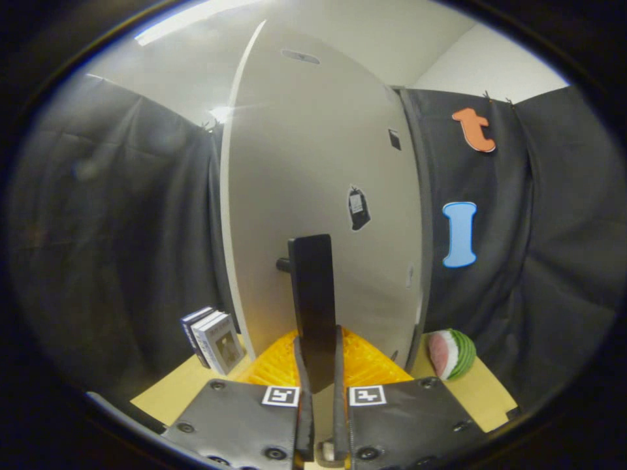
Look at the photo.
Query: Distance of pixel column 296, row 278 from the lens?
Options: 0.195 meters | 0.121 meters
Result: 0.121 meters
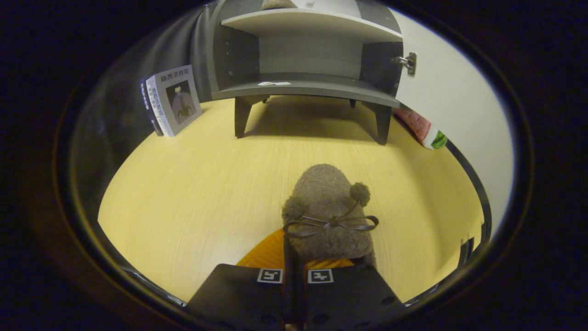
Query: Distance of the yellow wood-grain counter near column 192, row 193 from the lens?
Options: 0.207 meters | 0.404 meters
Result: 0.207 meters
